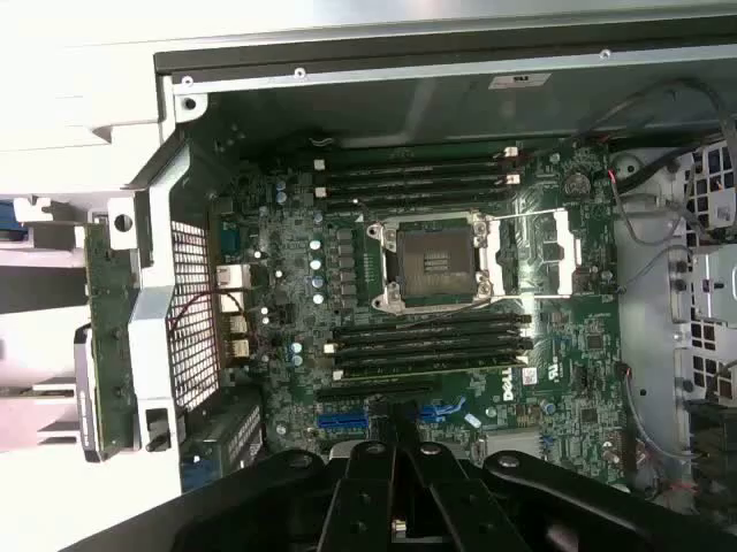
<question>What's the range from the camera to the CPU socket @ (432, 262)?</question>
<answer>~35.0 cm</answer>
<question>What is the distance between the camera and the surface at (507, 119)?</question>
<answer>~30.6 cm</answer>
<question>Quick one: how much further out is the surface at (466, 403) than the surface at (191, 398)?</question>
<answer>~9.3 cm</answer>
